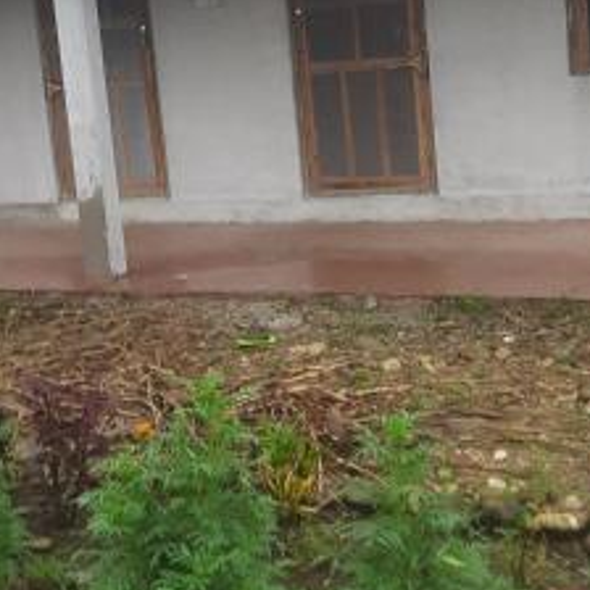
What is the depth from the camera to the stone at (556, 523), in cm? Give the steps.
Opposite edges: (525, 521), (587, 523)
True size across the line of sight ≈ 20.2 cm
Apparent size = √((587 − 525)² + (523 − 521)²) = 62 px
Focal length ≈ 1100 px
Depth = focal length × true size ÷ apparent size = 1100 × 20.2 ÷ 62 = 358.4 cm
